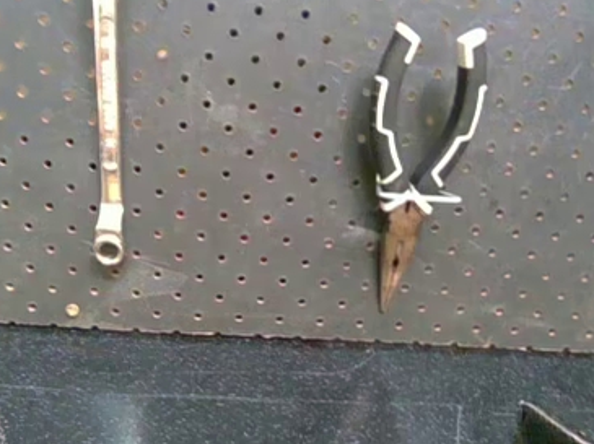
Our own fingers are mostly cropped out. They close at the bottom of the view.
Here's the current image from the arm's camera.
(1) What is the Euclidean distance from the gripper fingertips to the pliers located at (399, 239)? Report lengths in centimeters.
Solution: roughly 23.7 cm
(2) Determine the lateral and vertical displacement of the end effector required to align it with the wrench located at (109, 113) in the gripper's frame. Report lengths in centimeters.
Solution: left: 9.0 cm; up: 0.9 cm
(3) Along the gripper's pointing direction, how far is the fingertip plane from the wrench located at (109, 113)? Report lengths in centimeters.
Solution: roughly 21.4 cm
